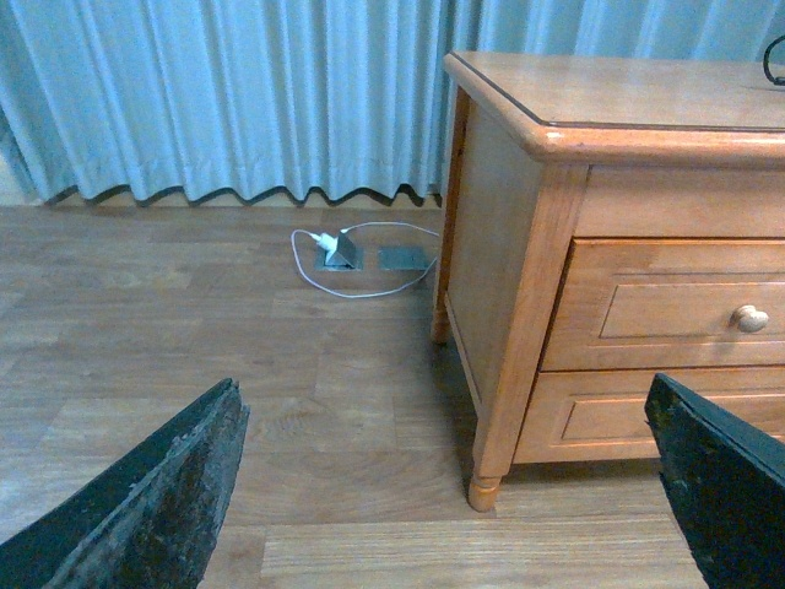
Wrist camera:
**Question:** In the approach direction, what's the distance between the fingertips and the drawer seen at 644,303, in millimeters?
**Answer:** Something like 319 mm.

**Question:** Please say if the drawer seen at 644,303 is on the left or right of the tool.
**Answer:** Looks like right.

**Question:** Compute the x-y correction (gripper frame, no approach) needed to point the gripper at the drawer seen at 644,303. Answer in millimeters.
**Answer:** Shift 230 mm right and 166 mm down.

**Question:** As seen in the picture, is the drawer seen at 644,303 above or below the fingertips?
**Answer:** The drawer seen at 644,303 appears above the fingertips in the picture.

